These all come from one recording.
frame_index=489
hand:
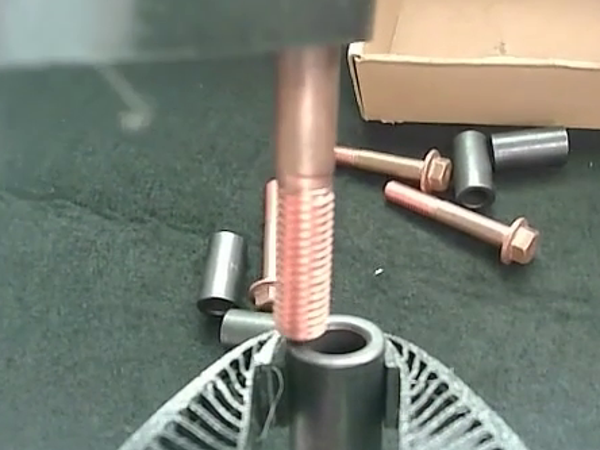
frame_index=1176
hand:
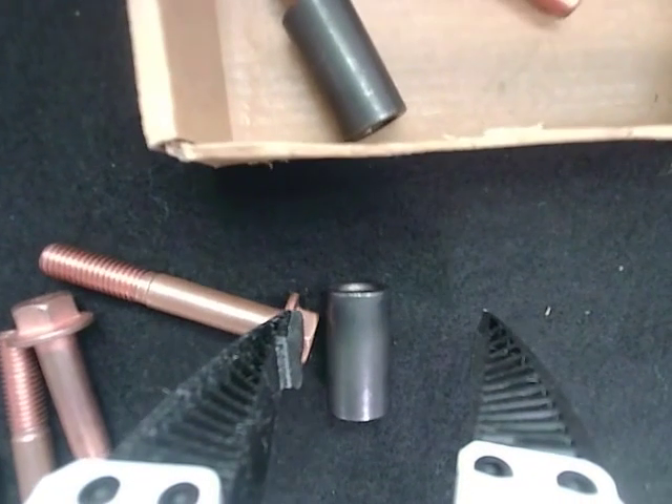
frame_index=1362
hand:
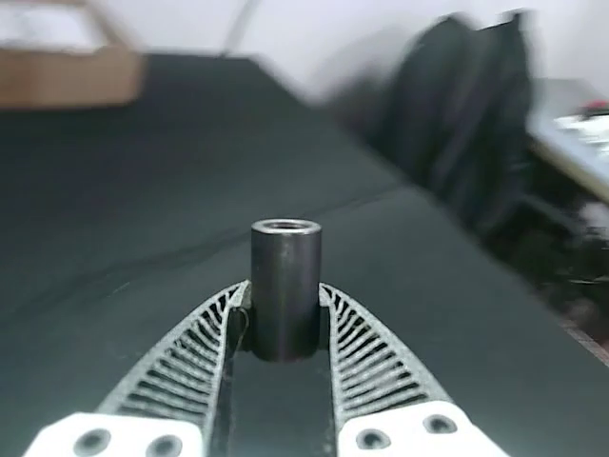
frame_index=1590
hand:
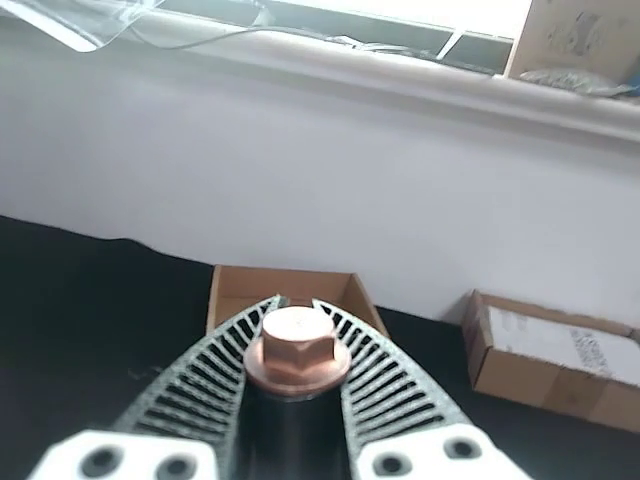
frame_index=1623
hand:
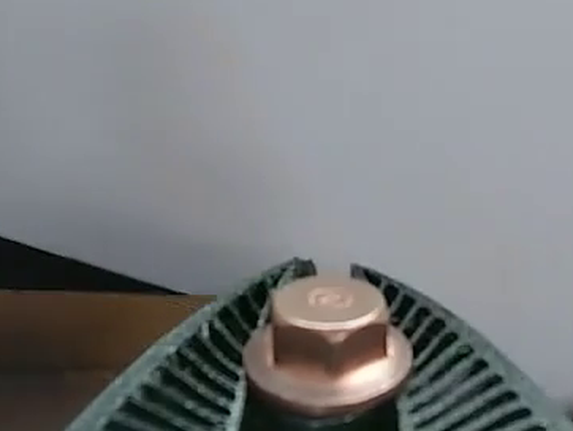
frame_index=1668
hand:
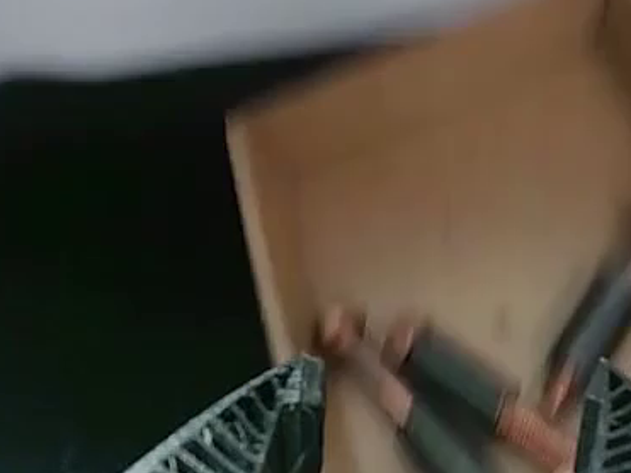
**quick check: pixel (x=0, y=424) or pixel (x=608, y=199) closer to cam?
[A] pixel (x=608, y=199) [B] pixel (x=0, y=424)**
A

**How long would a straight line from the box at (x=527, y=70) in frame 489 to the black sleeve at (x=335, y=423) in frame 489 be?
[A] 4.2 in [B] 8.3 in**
B

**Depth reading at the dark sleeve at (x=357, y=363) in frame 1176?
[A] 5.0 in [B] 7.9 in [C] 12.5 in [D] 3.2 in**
A

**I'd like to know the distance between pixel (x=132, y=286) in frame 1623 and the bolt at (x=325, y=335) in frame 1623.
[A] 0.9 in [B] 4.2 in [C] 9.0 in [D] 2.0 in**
C

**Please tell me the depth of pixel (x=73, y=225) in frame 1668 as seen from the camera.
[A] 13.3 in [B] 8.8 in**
A

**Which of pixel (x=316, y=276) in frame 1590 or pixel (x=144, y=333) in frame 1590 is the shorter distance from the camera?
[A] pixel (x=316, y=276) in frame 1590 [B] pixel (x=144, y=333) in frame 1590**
B

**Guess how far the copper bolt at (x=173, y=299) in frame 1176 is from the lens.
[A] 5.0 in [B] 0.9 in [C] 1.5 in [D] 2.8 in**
A

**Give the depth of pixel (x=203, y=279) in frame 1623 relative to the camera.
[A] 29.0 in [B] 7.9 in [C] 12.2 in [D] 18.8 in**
C

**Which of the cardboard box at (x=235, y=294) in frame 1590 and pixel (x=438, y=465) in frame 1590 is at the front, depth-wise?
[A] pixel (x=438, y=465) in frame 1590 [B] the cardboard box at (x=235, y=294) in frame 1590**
A

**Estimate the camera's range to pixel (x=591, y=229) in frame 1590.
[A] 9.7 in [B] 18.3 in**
B

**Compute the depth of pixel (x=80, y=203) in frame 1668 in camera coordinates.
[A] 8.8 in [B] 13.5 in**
B

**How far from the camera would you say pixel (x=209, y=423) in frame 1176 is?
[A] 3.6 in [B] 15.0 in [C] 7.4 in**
A

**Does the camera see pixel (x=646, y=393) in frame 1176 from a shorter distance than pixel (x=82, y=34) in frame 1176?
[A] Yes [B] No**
B

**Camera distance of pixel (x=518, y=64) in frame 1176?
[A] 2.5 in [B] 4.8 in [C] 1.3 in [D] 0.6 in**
B

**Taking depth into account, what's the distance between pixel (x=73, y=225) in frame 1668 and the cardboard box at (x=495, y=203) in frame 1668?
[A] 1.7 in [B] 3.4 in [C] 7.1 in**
C

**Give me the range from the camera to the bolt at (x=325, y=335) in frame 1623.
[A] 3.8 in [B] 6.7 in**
A

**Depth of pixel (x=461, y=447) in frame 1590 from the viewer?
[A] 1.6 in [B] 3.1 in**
B

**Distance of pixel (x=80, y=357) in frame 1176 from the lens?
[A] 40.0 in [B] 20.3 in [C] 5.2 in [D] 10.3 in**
C

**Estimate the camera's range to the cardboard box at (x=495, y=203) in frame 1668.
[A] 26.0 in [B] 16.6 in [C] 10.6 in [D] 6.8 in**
C

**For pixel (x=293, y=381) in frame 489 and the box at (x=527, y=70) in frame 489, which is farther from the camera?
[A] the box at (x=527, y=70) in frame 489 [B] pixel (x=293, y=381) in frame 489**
A

